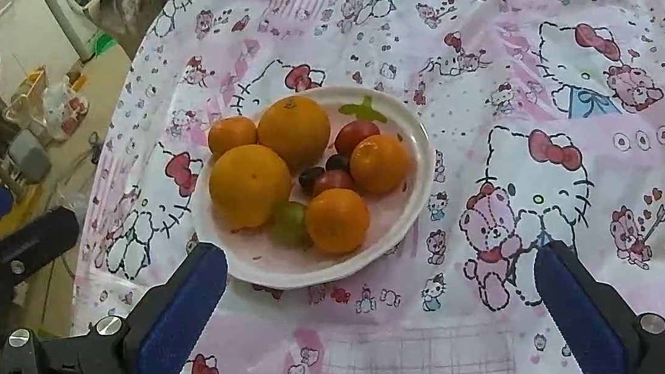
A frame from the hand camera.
* **the orange at [339, 218] physical width:** 4.3 cm
* **greater camera distance (the white plate, the patterned bedspread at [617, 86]):** the patterned bedspread
